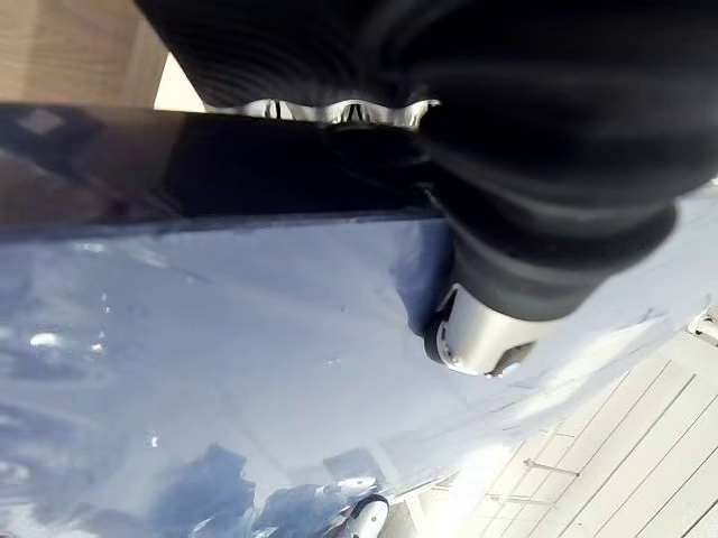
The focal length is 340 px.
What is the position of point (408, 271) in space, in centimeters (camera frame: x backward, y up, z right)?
(-7.5, 0.2, 0.9)

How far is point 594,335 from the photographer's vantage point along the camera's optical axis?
14.2 centimetres

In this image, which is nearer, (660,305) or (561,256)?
(561,256)

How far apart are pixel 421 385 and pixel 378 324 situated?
0.040 metres

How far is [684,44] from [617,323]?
140mm

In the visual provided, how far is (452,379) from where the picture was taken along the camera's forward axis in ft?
0.371

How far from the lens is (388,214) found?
0.066 m

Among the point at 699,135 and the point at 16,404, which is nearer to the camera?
the point at 699,135

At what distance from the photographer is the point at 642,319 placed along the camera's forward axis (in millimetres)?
157

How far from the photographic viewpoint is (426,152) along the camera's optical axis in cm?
6.5

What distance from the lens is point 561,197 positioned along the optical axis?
5.8 cm

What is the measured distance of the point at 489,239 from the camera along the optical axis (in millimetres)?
66

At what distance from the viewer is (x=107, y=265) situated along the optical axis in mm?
55

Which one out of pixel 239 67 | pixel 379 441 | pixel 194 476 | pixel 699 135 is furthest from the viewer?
pixel 379 441

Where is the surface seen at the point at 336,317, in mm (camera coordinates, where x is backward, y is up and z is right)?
(-74, -8, -7)

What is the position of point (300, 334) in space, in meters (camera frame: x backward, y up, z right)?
(-0.073, -0.012, -0.015)

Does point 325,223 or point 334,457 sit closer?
point 325,223

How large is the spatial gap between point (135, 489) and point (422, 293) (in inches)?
3.66

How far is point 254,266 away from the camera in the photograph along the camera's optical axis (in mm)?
61

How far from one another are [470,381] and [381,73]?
0.099 metres

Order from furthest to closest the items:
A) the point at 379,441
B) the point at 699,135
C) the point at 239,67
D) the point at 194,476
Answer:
the point at 379,441 → the point at 194,476 → the point at 239,67 → the point at 699,135

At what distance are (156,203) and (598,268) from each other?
0.081 meters

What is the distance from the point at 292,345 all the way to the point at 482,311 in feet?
0.140
